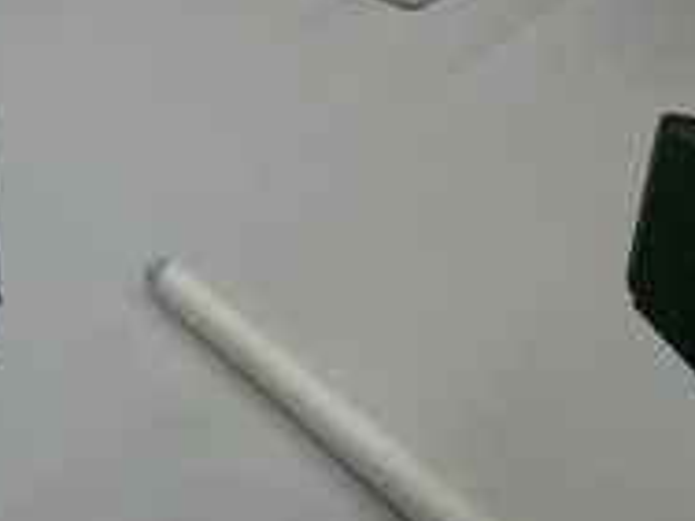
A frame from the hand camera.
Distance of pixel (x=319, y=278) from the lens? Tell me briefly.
The camera sees pixel (x=319, y=278) at a depth of 258 mm.
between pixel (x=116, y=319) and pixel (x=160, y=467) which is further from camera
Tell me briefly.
Of pixel (x=116, y=319) and pixel (x=160, y=467), the one with the larger depth is pixel (x=116, y=319).
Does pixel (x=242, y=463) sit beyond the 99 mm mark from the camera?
Yes
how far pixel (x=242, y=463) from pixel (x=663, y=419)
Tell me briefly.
The actual distance between pixel (x=242, y=463) and pixel (x=663, y=419) is close to 110 mm.
